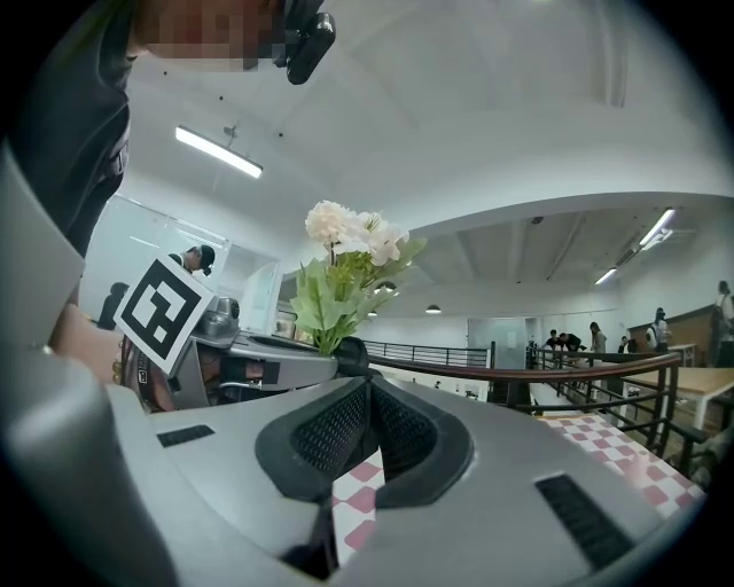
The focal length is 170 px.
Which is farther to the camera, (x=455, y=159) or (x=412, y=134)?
(x=412, y=134)

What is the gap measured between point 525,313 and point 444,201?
5.621 meters

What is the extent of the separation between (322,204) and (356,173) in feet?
9.502

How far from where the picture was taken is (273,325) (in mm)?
2815

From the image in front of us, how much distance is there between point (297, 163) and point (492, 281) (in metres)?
6.407

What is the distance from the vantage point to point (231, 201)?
7.868ft

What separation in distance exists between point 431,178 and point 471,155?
1.619ft

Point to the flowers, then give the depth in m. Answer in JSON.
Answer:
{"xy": [344, 247], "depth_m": 0.150}

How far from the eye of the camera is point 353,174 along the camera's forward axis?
2471 millimetres

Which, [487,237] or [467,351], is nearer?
[487,237]

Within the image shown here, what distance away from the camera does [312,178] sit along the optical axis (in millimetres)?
2536

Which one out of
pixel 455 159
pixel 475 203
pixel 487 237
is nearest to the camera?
pixel 475 203

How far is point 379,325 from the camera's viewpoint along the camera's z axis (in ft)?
24.225

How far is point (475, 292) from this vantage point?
5.536m

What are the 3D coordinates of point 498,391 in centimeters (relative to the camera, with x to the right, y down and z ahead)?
(346.6, 265.3, 359.7)

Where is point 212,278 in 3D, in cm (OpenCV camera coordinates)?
(-252.0, -22.4, 227.1)

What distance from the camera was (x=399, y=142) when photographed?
6.232ft

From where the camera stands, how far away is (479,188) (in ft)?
3.978
